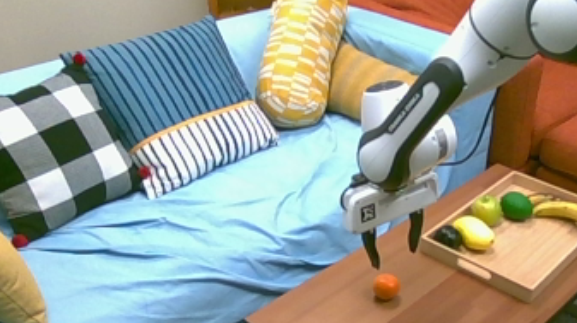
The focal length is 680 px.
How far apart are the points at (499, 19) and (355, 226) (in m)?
0.467
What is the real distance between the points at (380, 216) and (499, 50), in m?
0.427
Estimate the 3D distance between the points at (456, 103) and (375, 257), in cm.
41.3
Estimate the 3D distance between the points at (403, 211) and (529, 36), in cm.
46.1
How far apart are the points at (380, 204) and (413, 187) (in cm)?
7.4
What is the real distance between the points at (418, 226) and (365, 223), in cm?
13.4
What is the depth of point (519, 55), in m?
0.896
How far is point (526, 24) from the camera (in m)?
0.856
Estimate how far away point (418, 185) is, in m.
1.254
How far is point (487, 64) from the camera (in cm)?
90.3
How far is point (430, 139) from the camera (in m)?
1.066
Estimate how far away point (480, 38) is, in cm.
89.0
